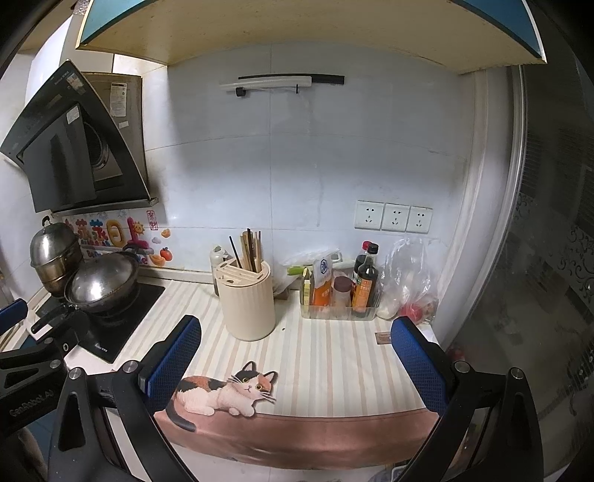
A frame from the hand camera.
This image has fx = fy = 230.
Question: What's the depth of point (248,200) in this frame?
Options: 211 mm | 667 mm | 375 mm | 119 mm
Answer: 667 mm

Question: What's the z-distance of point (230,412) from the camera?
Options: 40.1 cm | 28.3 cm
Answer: 40.1 cm

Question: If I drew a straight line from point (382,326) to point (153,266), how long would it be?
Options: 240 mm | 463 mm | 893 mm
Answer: 893 mm

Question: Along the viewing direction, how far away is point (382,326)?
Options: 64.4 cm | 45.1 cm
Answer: 64.4 cm

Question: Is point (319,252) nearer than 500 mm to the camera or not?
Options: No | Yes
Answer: No

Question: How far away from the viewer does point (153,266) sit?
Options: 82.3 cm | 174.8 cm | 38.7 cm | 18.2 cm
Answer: 82.3 cm

